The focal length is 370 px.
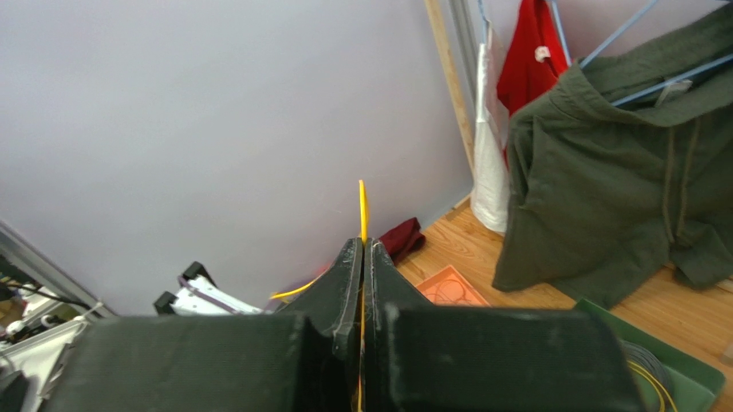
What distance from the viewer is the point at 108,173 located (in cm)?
65.9

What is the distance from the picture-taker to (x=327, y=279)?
0.322 feet

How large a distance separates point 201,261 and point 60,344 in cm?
27.7

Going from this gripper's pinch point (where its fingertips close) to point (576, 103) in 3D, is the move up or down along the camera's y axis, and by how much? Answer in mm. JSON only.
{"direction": "up", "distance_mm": 145}

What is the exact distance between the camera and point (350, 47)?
2.636ft

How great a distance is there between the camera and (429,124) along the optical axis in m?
0.980

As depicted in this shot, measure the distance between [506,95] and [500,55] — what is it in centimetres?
9.4

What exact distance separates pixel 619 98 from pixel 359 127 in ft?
1.732

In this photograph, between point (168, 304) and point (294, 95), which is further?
point (294, 95)

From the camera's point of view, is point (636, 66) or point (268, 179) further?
point (268, 179)

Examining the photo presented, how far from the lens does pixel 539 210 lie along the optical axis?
1.855ft

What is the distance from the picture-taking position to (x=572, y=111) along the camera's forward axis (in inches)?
18.61

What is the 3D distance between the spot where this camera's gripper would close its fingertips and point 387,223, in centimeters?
87.7

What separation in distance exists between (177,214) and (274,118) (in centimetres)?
27.8

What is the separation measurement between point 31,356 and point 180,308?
0.874 ft

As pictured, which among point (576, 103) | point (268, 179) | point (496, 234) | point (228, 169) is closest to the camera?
point (576, 103)

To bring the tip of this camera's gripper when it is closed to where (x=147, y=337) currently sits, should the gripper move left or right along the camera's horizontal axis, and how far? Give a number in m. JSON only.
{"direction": "left", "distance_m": 0.019}

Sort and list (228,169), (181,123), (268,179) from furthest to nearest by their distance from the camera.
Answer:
(268,179) > (228,169) > (181,123)

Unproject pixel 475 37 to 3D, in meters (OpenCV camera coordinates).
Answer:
(0.275, -0.404, 0.888)

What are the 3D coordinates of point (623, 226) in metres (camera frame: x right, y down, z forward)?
(0.426, 0.035, 0.595)

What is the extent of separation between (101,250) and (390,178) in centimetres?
65.5

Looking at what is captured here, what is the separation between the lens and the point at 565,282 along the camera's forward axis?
0.720 metres

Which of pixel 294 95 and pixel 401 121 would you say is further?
pixel 401 121

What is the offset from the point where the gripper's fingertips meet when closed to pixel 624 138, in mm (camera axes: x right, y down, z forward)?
(367, -109, 360)

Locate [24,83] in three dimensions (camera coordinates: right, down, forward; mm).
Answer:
(-521, -187, 566)

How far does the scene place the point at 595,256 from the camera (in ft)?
2.121

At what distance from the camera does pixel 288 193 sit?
0.848 m
